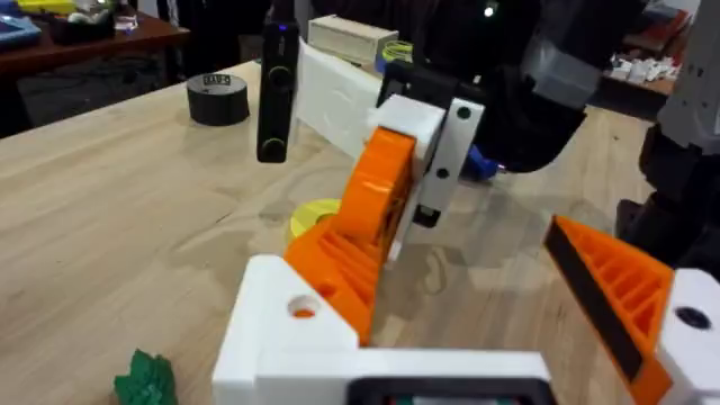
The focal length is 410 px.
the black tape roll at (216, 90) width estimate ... 0.079 m
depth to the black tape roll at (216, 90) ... 0.592 m
